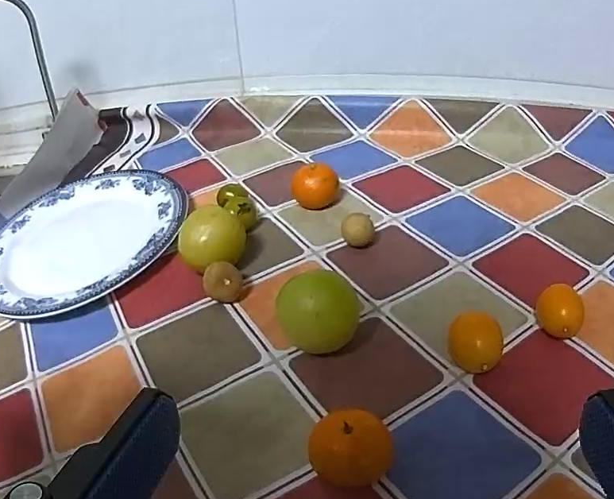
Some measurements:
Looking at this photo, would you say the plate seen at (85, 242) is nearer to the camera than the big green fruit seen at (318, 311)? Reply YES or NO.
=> NO
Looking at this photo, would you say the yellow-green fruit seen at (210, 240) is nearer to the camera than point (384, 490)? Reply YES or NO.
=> NO
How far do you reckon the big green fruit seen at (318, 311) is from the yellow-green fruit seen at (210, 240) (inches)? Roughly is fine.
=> roughly 4in
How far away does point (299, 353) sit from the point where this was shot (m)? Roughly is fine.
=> roughly 0.30m
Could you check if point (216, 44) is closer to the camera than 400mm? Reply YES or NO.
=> NO
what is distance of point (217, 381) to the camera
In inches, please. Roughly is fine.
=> roughly 11in
